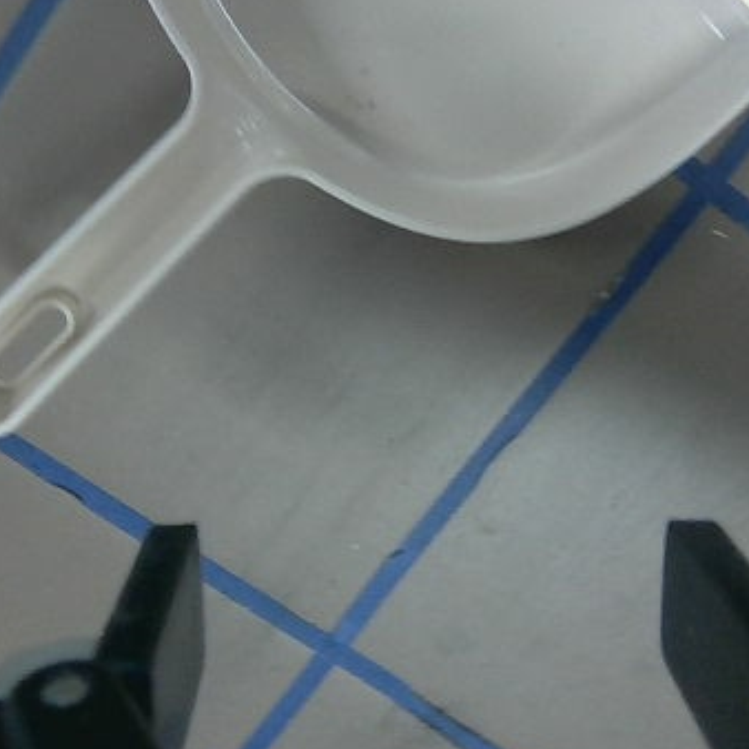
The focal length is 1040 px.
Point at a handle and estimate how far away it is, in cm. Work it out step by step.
Position in the image: (136, 231)
Opposite edges: (60, 237), (132, 309)
Span in the image = √((132 − 60)² + (309 − 237)²) = 102 px
Actual span ≈ 3.4 cm
Depth = focal length × actual span ÷ span in the image = 1040 × 3.4 ÷ 102 = 34.7 cm
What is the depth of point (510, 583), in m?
0.43
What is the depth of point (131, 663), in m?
0.11
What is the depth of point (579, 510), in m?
0.42
